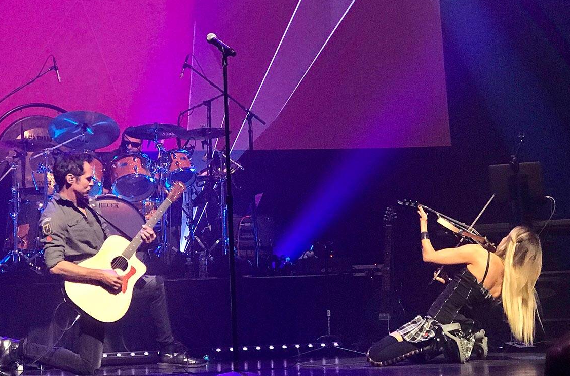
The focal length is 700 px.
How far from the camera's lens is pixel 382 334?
6933 millimetres

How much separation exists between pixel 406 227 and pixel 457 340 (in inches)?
104

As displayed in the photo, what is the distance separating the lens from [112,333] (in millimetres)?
6395

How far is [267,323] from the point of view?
22.6 ft

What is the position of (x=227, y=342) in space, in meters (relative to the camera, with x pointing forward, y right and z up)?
(6.71, -0.55, -1.48)

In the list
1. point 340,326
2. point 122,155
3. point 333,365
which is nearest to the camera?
point 333,365

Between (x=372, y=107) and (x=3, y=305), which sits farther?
(x=372, y=107)

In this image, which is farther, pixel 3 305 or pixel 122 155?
pixel 122 155

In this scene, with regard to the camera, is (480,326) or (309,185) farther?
(309,185)

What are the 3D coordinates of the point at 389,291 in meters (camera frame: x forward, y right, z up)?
(6.89, 1.02, -1.01)

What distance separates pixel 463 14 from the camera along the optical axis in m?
8.22

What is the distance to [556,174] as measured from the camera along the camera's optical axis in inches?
310

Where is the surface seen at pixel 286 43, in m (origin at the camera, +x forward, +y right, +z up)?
(8.20, 0.01, 1.69)

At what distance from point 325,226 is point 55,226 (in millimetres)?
4263

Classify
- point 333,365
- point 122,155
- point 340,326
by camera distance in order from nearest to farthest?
1. point 333,365
2. point 340,326
3. point 122,155

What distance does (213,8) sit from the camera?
8.26 m

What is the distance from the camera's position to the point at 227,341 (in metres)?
6.72

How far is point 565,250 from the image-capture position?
757 cm

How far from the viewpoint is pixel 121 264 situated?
533 centimetres

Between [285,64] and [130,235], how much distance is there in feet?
8.74

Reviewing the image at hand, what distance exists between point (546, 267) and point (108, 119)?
193 inches

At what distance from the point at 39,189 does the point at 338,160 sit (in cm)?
351

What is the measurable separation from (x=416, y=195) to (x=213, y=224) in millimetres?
2483
